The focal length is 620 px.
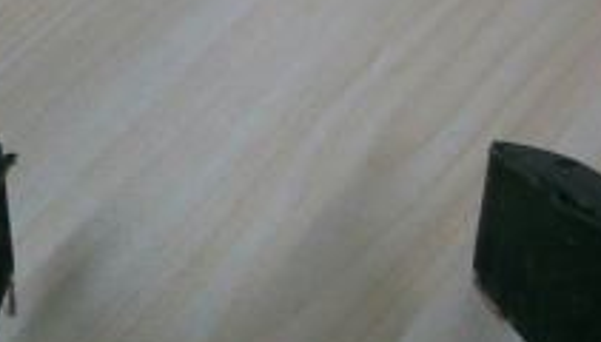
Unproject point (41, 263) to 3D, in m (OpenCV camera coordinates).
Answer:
(-0.048, 0.018, 0.111)

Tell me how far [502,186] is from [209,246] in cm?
5.3

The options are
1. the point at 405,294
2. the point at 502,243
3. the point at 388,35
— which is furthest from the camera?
the point at 388,35

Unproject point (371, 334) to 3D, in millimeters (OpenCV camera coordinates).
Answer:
(12, 29, 116)

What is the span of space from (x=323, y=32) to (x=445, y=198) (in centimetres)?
4.4

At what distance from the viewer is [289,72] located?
13.4cm

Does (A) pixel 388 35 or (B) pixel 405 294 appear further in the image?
(A) pixel 388 35

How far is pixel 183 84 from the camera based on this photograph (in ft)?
0.42

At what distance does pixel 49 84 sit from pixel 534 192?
9.3 centimetres

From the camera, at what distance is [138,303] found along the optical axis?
0.11 meters

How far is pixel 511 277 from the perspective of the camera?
0.09m

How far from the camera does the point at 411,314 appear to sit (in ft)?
0.39

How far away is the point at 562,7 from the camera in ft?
0.49

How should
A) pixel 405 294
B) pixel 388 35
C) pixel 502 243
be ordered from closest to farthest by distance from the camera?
pixel 502 243, pixel 405 294, pixel 388 35

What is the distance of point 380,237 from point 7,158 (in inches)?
2.92

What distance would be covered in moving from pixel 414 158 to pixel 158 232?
0.05 meters

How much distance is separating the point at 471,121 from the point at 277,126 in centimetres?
4.1

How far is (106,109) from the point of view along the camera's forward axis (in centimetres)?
12.4

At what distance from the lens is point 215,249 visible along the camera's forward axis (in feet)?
0.39

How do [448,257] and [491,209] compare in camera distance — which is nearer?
[491,209]

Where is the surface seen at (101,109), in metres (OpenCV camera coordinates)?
(-0.042, -0.013, 0.124)

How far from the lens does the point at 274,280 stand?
4.60 inches
